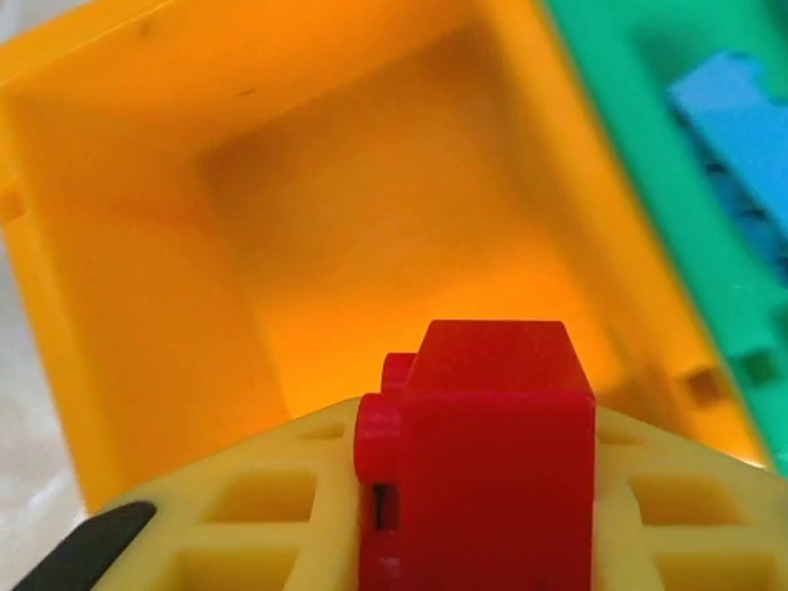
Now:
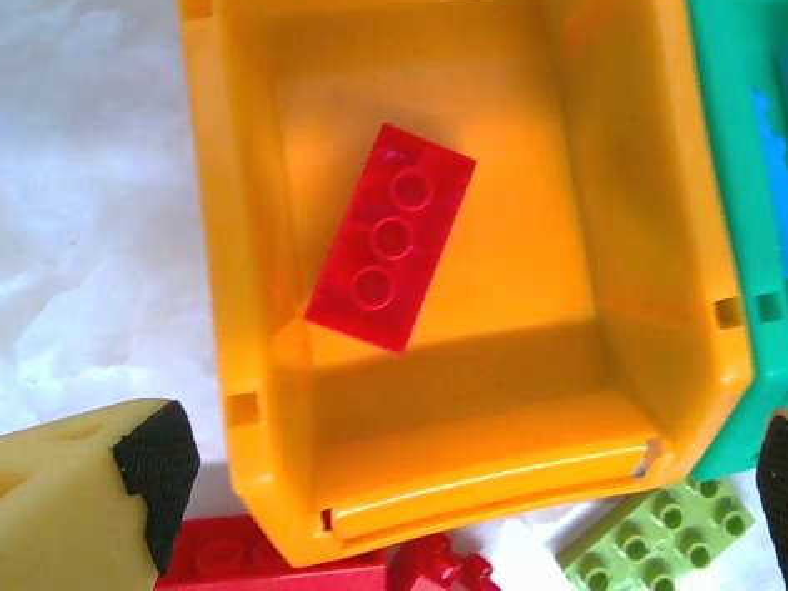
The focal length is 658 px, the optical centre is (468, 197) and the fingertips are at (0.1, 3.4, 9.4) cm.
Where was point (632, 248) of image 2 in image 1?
[612, 307]
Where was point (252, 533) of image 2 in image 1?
out of view
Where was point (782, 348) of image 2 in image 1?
out of view
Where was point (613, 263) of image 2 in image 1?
[614, 320]
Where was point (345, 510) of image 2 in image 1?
out of view
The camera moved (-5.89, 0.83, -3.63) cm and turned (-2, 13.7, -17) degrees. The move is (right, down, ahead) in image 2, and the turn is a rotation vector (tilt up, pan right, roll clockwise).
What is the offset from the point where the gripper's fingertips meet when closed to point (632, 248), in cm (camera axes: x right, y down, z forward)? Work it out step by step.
Match in image 1: (612, 307)
Lens distortion: small
Corrected for the turn = (612, 307) rotated by (2, -13.7, 17) degrees = (420, 295)
Shift in x = 420 - 632 = -212 px
Pixels from centre = 420 - 468 = -48 px
Depth = (focal length * move right - pixels from centre * move ahead) / shift = (658 * (-5.89) - (-48) * (-3.63)) / (-212) = (-3875.62 - 174.24) / (-212) = -4049.86 / (-212) = 19.1 cm
Right of the camera = (x - centre x) * depth / focal length = (632 - 468) * 19.1 / 658 = 4.8 cm
Down from the camera = (y - centre y) * depth / focal length = (248 - 197) * 19.1 / 658 = 1.5 cm
From the fingertips = (right, down, depth) - fingertips = (4.8, 1.5, 19.1) - (0.1, 3.4, 9.4) = (4.7, -1.9, 9.7) cm
Is that point where the fingertips would close? no
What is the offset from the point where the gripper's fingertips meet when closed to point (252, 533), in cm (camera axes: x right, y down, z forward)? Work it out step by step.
Match in image 1: out of view, so can't triangulate
Estimated depth ~ 19.5 cm
Right of the camera ~ -6.5 cm
Down from the camera ~ 10.1 cm
From the fingertips = (right, down, depth) - fingertips = (-6.5, 10.1, 19.5) - (0.1, 3.4, 9.4) = (-6.6, 6.7, 10.1) cm
Is that point where the fingertips would close? no
